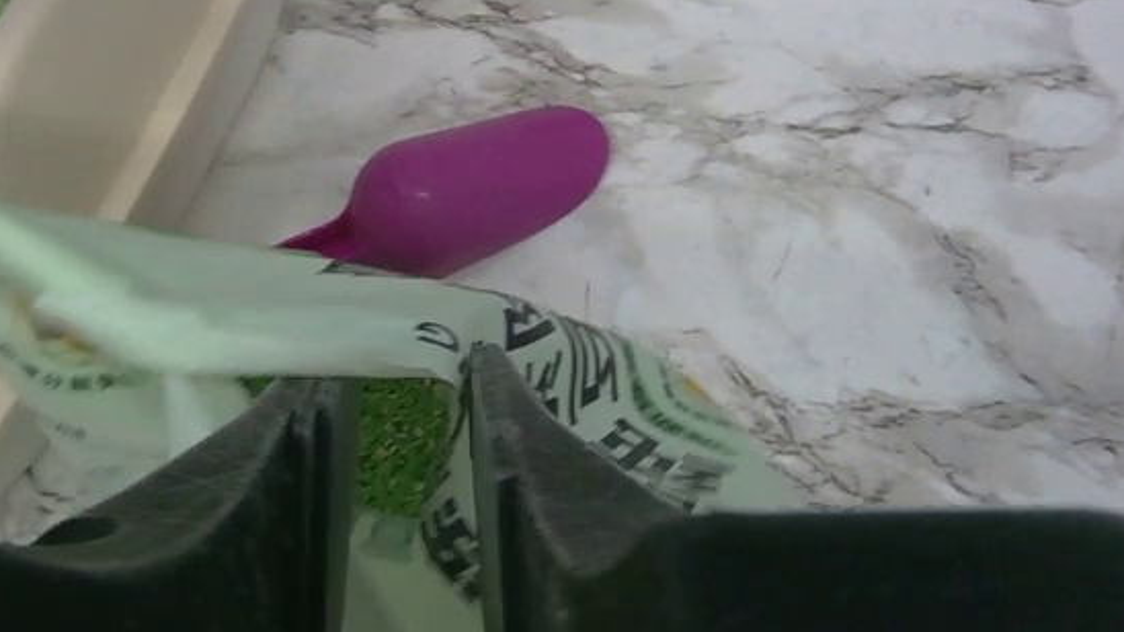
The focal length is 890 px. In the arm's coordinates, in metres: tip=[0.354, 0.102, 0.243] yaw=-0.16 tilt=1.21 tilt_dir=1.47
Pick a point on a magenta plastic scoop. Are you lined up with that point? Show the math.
Magenta plastic scoop: pixel (470, 185)
Spot straight below the gripper: (414, 364)
Error right in the image ≈ -0.014 m, ignoring height (the point only appears right of the landing spot because of the viewpoint)
Error up in the image ≈ 0.113 m
Image right, in the arm's axes = (cos(yaw), sin(yaw)) = (cos(-0.16), sin(-0.16)) = (0.987, -0.159)
Image up, in the arm's axes = (-sin(yaw), cos(yaw)) = (0.159, 0.987)
Move = error right · image right + error up · image up = -0.014 · (0.987, -0.159) + 0.113 · (0.159, 0.987) = (0.004, 0.114) m
Goal = tip + move = (0.354, 0.102) + (0.004, 0.114) = (0.358, 0.216) m
Distance to move = √(0.004² + 0.114²) = 0.114 m
Lined up (within 0.02 m)? 0.114 ≥ 0.02, so no
